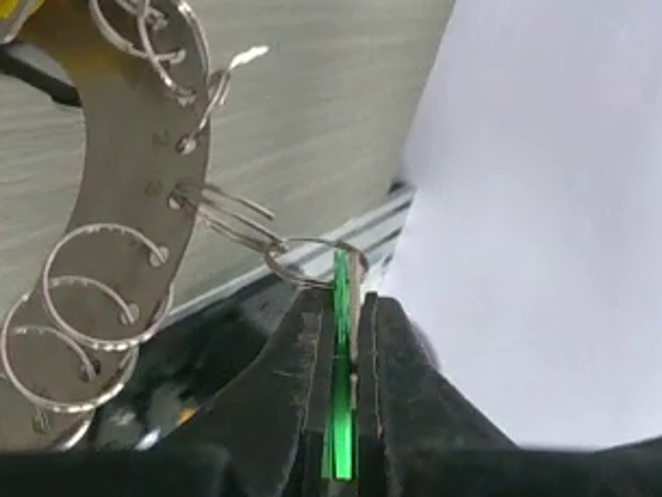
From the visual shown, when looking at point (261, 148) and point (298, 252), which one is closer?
point (261, 148)

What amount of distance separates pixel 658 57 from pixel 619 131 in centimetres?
6.5

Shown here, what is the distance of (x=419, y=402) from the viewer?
0.094 metres

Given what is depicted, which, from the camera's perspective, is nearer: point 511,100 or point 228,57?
point 228,57

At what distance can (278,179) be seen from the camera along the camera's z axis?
1.745 ft

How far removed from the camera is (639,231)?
2.282ft

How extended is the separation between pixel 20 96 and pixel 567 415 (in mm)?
604

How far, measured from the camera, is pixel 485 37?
27.83 inches

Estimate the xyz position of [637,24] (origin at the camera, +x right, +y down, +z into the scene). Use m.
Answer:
(0.238, -0.174, 0.649)

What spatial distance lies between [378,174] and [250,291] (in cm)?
17.8

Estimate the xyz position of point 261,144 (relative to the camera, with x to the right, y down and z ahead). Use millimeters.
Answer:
(-40, -60, 490)

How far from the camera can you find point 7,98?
30.6cm

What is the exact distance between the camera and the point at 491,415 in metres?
0.810

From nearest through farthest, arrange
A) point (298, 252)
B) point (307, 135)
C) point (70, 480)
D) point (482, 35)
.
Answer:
point (70, 480)
point (307, 135)
point (298, 252)
point (482, 35)

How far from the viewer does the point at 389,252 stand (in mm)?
806

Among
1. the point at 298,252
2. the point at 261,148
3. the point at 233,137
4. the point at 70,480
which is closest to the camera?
the point at 70,480

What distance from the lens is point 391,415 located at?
0.090 m

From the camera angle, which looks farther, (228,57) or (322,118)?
(322,118)

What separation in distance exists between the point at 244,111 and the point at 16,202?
0.501 ft

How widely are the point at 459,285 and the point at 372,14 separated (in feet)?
1.063

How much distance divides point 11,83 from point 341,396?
0.240 meters

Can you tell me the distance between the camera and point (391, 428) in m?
0.086

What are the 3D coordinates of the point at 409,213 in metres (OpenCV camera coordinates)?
(0.074, -0.033, 0.800)
